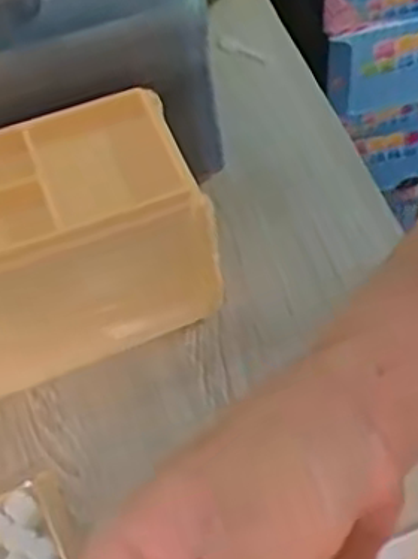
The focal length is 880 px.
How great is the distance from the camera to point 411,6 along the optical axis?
0.729m

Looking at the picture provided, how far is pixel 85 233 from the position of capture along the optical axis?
36.7cm

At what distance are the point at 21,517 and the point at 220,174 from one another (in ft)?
0.694

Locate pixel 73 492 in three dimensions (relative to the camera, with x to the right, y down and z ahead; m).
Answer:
(-0.061, 0.096, 0.407)

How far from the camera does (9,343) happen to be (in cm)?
40.1

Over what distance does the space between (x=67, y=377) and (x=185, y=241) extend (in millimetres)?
101

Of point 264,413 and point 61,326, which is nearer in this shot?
point 264,413

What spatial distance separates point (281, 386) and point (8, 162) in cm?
19.0

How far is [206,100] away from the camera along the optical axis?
45.3 centimetres

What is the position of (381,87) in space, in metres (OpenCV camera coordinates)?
(0.159, -0.177, 0.791)

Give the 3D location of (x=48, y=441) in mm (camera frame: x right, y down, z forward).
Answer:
(-76, 76, 423)

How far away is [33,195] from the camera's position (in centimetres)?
38.1

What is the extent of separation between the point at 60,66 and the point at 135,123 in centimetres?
4.3

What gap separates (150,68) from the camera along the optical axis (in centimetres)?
42.0

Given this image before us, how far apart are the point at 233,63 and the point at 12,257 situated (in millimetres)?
251

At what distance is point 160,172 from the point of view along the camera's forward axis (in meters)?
0.386

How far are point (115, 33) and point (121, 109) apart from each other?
0.035 metres

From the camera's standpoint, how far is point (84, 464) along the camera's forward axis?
41.1cm

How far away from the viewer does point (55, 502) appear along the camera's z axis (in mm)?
393
